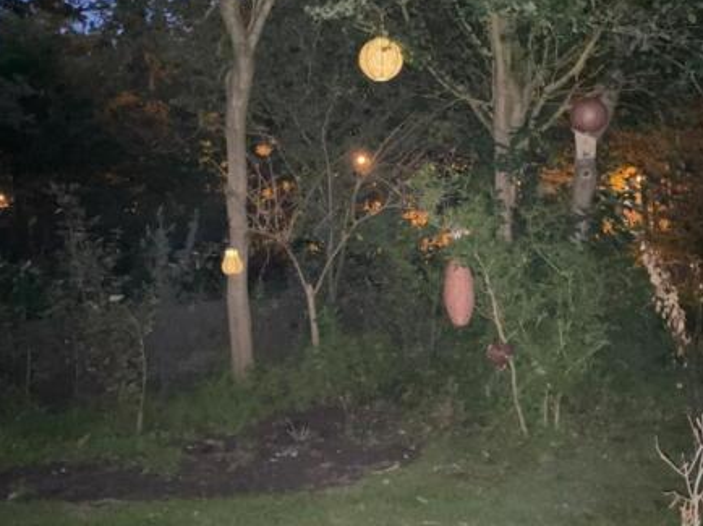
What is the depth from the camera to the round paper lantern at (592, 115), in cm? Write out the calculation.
Edge pixels: (569, 115), (609, 115)
Physical size parallel to the image plane ≈ 31.9 cm
Size in pixels = 609 - 569 = 40 px
Focal length ≈ 990 px
Depth = focal length × physical size / size in pixels = 990 × 31.9 / 40 = 789.5 cm
